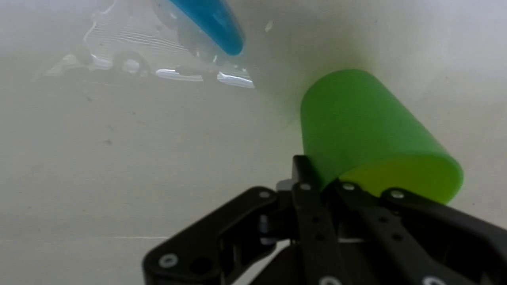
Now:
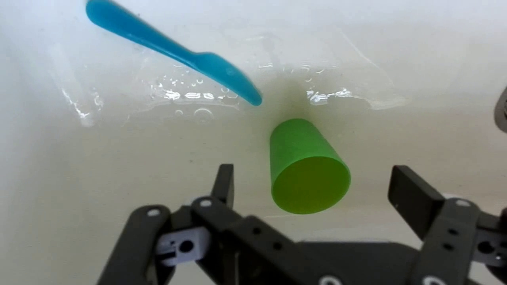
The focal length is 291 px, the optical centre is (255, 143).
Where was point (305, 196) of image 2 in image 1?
hidden
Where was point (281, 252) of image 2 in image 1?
on the gripper
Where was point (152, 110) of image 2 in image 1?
[28, 35]
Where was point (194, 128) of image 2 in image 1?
[115, 83]
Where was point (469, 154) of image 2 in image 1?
[496, 166]
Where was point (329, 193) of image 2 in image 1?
hidden
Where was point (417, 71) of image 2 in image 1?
[482, 34]
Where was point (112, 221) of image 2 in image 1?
out of view
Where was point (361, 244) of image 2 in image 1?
on the gripper
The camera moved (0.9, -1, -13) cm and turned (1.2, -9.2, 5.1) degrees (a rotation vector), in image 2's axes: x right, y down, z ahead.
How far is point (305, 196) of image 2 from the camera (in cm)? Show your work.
Same point in image 1: hidden, so can't triangulate
Depth by eye ≈ 28.2 cm
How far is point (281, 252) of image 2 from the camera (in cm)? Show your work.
Same point in image 1: it moves with the camera, so can't triangulate
Depth by eye ≈ 8.2 cm
